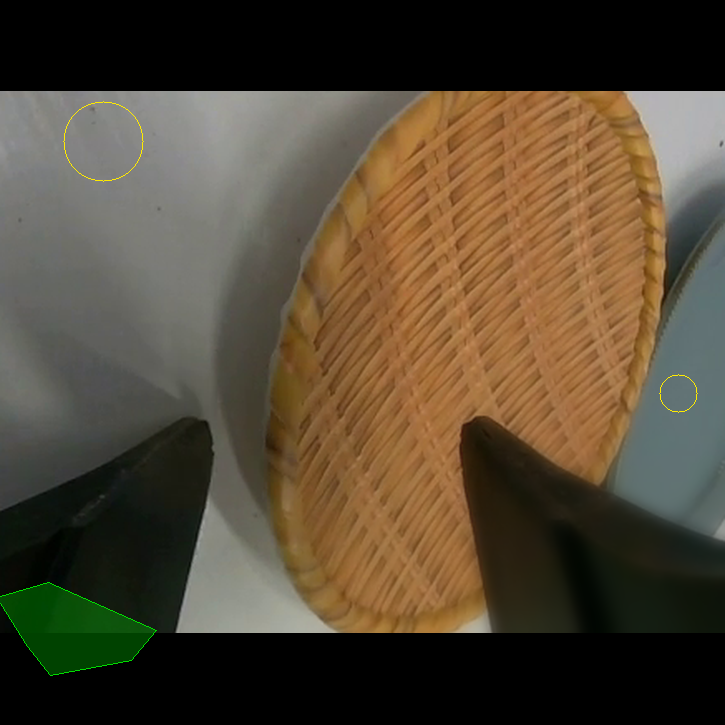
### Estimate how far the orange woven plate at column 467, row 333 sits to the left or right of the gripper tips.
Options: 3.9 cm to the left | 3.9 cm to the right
3.9 cm to the right

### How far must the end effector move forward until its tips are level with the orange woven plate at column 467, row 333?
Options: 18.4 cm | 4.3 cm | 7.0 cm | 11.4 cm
4.3 cm

